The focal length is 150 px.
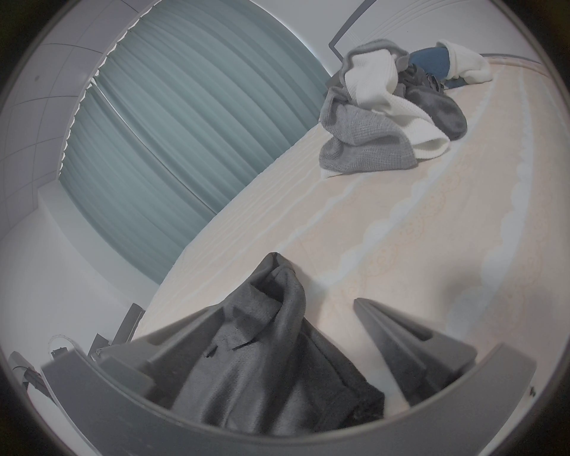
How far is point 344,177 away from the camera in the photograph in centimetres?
19.8

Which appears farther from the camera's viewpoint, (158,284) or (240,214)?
(158,284)

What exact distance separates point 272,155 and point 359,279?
55.35 inches

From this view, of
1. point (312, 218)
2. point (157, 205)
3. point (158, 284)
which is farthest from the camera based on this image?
point (158, 284)

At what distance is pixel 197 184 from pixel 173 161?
33.5cm

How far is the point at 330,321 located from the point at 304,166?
356 millimetres

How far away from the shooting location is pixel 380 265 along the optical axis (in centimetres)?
8.9

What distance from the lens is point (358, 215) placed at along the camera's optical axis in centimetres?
13.2

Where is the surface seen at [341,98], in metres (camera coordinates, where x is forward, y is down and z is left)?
(0.187, -0.201, -0.088)

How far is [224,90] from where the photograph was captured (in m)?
0.978

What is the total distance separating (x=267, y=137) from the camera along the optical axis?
123.2cm

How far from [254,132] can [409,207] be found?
1411 mm

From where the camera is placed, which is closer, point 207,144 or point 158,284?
point 207,144

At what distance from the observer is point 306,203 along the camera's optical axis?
21.9 cm

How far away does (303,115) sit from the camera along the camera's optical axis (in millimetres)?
1173

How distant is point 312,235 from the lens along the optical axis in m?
0.160

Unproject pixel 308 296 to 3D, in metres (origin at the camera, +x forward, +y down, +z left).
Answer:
(0.110, 0.051, -0.018)

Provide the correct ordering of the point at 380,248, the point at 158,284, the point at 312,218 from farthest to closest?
the point at 158,284
the point at 312,218
the point at 380,248

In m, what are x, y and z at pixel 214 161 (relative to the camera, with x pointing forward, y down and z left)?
(1.264, -0.605, 0.641)

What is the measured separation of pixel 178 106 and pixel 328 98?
154.0 cm

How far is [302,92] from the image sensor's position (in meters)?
1.073

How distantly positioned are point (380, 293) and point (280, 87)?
156.6cm

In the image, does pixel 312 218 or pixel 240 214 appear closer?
pixel 312 218
